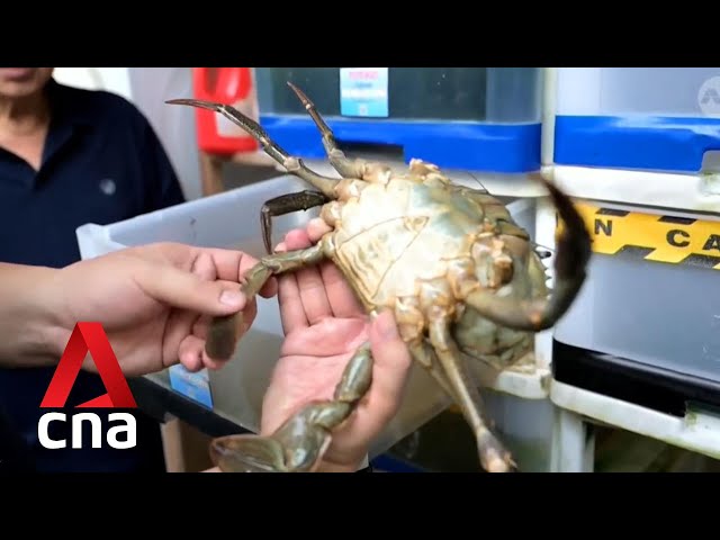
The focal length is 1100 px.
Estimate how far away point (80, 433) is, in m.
0.98
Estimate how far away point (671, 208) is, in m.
0.86
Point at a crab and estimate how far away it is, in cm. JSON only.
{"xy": [413, 278], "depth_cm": 79.6}
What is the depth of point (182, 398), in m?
0.99
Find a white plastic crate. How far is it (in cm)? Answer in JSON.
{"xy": [267, 327], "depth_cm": 93.6}
